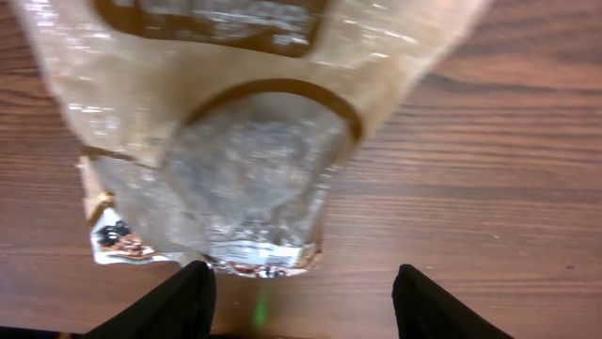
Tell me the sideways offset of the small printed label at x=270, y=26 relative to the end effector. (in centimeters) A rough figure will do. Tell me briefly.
It comes to 1 centimetre left.

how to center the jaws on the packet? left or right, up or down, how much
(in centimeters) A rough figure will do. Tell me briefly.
That's 3 centimetres left and 5 centimetres up.

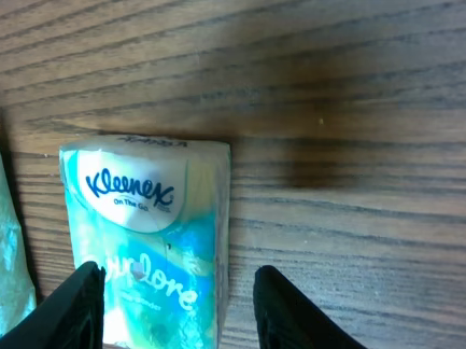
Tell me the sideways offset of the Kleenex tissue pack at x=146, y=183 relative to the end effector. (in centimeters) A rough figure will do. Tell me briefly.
It comes to 1 centimetre left.

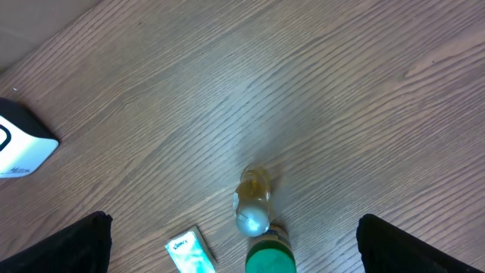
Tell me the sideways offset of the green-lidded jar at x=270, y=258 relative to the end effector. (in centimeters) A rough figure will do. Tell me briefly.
It comes to 4 centimetres right.

